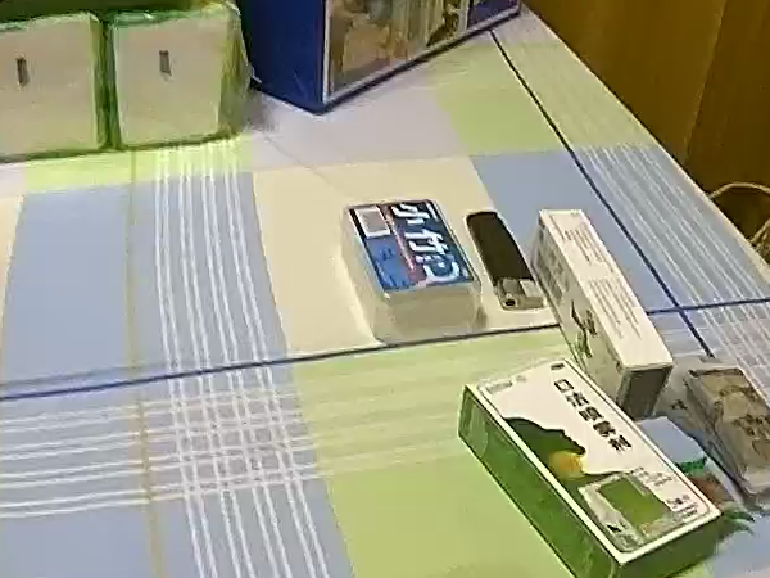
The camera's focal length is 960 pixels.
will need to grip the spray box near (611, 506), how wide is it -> Roughly 2.5 in
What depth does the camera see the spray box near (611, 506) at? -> Roughly 14.9 in
